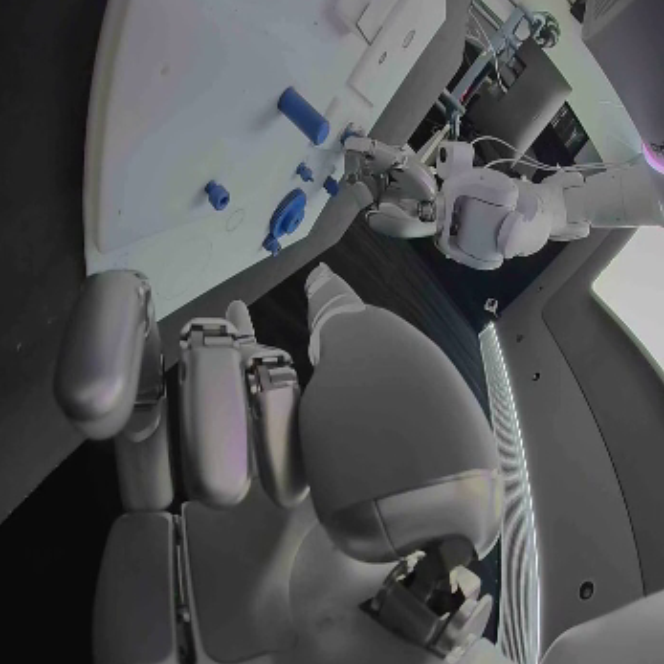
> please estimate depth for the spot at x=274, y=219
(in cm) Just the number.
29.2
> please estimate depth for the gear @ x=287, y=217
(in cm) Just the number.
30.3
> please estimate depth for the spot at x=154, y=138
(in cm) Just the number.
8.7
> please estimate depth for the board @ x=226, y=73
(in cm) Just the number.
9.6
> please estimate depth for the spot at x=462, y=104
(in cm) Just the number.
121.1
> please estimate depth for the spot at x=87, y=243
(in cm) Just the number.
10.1
